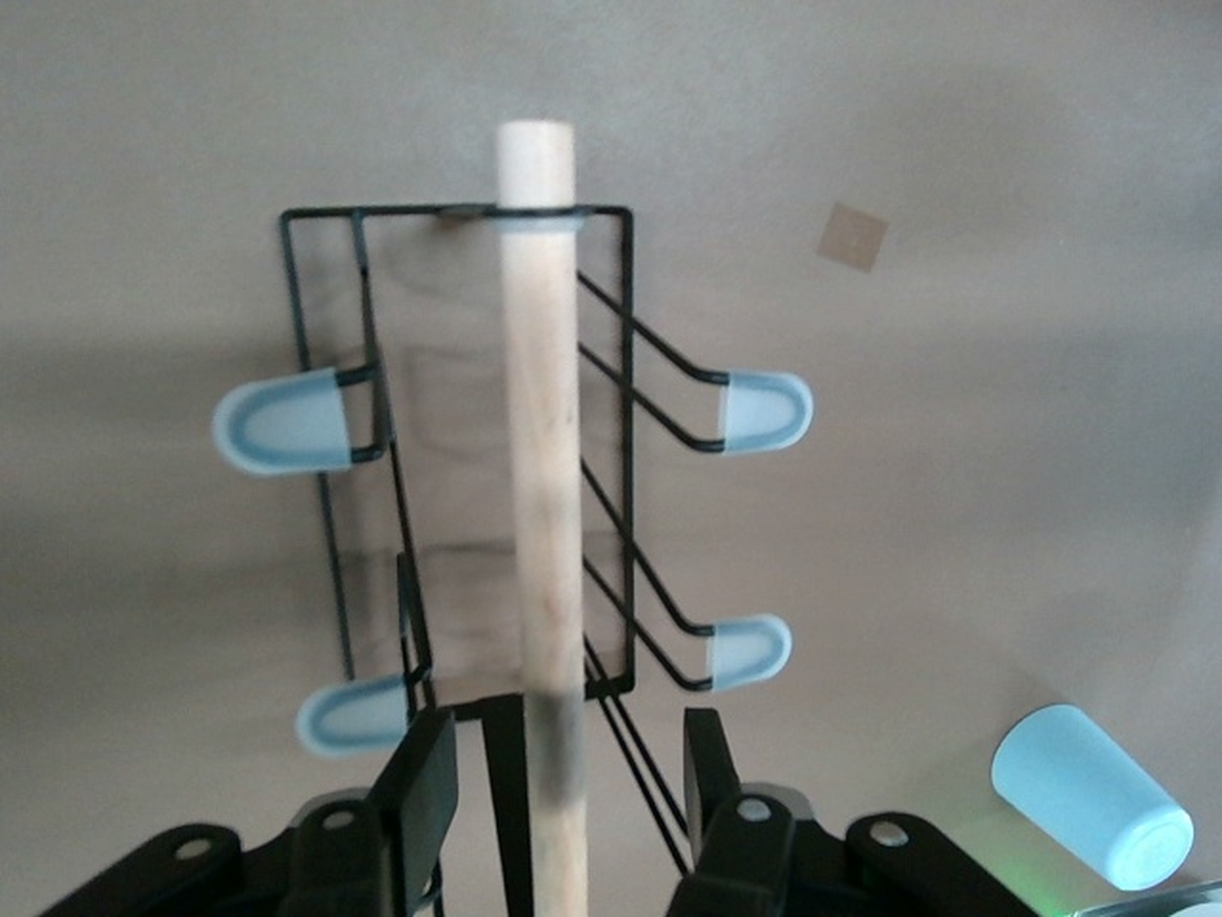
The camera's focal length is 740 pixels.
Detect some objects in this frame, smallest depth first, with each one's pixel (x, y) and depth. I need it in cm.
- black wire cup rack: [392, 407]; 30.6 cm
- brown square piece: [852, 237]; 33.6 cm
- light blue cup: [1056, 767]; 44.5 cm

